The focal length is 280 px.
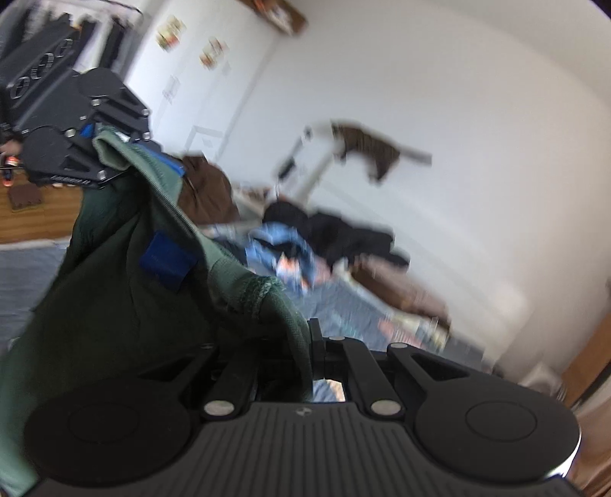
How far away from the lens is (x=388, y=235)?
61.59 inches

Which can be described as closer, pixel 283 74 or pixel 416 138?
pixel 416 138

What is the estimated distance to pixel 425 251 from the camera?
1.680 metres

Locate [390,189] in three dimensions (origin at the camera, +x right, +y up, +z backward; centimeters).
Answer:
(57.9, 45.5, -176.6)

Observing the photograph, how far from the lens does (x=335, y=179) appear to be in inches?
75.32

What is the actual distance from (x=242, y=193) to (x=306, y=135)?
66.8 centimetres

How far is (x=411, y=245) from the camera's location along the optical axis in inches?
67.82

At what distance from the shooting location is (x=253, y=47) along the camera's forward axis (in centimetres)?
197.0

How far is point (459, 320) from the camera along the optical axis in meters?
1.589

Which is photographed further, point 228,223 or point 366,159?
point 366,159

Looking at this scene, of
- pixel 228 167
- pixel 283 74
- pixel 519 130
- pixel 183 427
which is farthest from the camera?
pixel 228 167

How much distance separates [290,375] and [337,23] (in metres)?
2.633

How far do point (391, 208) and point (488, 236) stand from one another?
0.661 meters

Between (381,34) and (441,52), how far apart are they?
0.492m

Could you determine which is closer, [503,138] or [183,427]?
[183,427]

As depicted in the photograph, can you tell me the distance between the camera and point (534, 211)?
4.272ft

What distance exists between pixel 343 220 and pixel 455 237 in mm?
717

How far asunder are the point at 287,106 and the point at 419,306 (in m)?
1.827

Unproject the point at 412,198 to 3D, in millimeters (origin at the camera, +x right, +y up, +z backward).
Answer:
(705, 385, -1707)

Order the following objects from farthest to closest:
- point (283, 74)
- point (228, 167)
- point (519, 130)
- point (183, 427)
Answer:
point (228, 167), point (283, 74), point (519, 130), point (183, 427)

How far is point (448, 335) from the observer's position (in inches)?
56.95

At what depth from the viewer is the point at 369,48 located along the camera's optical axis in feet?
5.547

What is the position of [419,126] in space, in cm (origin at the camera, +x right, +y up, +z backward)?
(77.3, 87.0, -162.4)
